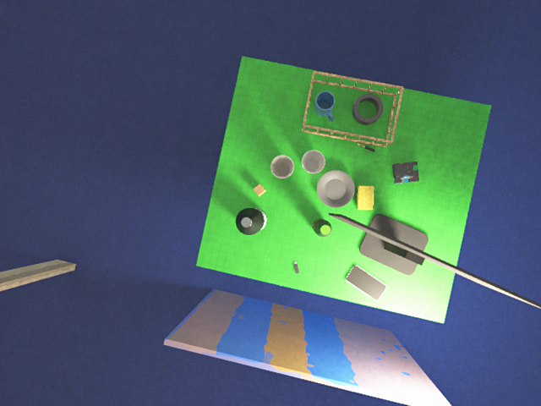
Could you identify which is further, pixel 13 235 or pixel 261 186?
pixel 13 235

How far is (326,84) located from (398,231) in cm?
61.2

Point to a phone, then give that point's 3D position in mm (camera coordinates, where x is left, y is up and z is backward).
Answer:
[366,282], at (-357, -297, -1440)

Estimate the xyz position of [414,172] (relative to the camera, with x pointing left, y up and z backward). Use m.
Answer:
(-0.527, 0.113, -1.416)

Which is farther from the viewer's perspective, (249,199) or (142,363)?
(142,363)

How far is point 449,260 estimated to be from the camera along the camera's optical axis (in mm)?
1433

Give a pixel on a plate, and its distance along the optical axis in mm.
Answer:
(336,189), 1455 mm

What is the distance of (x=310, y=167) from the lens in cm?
146.1

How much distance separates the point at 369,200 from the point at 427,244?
10.49 inches

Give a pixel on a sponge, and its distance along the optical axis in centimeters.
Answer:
(365,198), 142.4 centimeters

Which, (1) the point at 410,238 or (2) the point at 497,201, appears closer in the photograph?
(1) the point at 410,238

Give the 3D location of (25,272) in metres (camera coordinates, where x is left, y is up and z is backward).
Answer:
(1.138, -0.324, -1.801)

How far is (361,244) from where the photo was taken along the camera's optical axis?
144.1 cm

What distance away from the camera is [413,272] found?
4.693 feet

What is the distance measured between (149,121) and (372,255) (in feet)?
4.65

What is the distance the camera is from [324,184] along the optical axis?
1454mm

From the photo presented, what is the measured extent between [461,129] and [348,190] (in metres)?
0.47

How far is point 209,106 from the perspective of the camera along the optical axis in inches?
83.54

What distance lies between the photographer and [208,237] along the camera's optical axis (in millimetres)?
1483

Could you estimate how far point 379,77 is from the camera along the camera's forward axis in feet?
6.80
